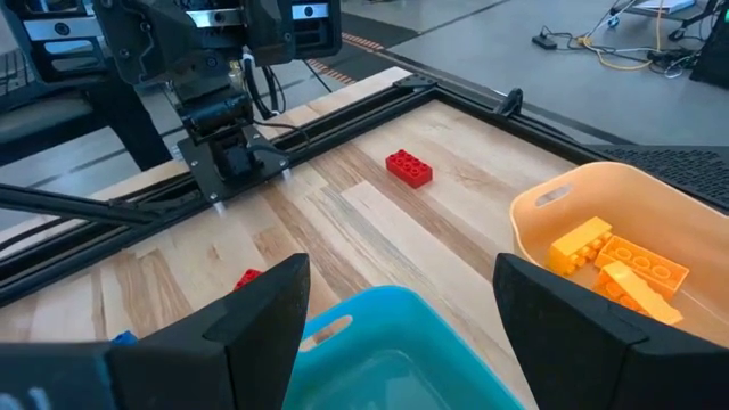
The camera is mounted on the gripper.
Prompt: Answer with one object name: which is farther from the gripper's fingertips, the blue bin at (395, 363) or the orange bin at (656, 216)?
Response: the orange bin

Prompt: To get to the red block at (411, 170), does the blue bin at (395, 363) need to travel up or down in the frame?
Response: up

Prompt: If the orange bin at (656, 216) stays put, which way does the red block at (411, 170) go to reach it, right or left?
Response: right

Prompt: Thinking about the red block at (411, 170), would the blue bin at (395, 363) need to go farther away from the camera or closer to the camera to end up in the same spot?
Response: farther

